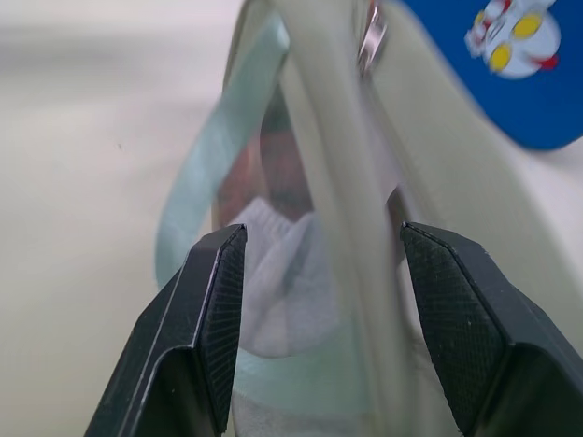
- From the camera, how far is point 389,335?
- 89 mm
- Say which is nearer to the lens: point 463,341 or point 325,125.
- point 463,341
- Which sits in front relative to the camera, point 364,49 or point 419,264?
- point 419,264
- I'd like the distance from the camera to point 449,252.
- 76 mm
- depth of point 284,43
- 119 mm
